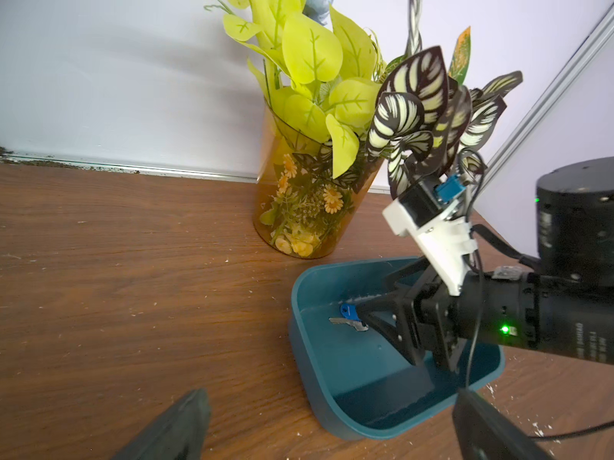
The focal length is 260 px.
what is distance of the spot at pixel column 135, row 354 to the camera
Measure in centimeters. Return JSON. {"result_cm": 24.0}
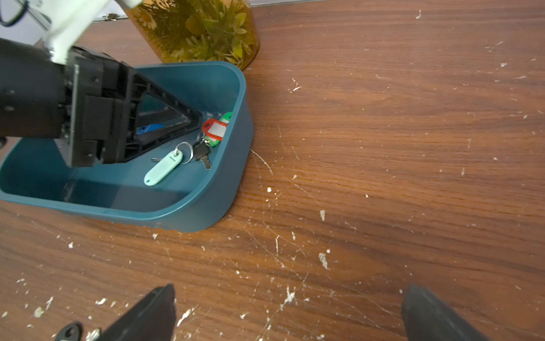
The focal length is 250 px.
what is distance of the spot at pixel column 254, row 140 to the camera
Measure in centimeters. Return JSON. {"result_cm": 29.1}
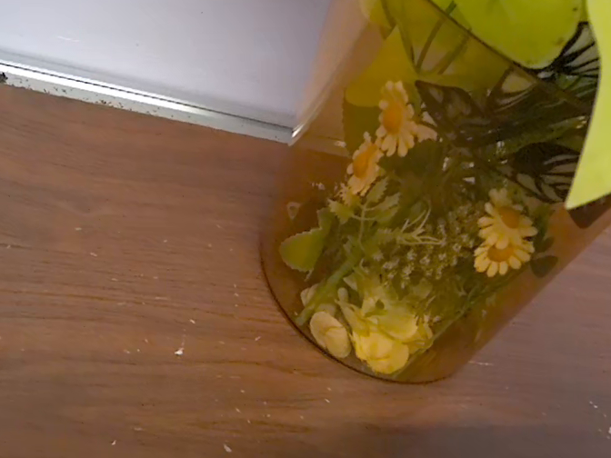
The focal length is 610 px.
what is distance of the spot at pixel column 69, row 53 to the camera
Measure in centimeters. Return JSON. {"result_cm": 40.5}
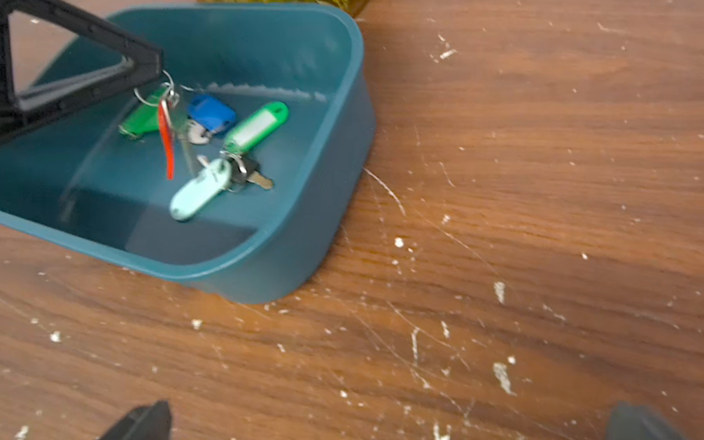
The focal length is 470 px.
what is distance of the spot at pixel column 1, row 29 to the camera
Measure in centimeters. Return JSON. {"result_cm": 18.1}
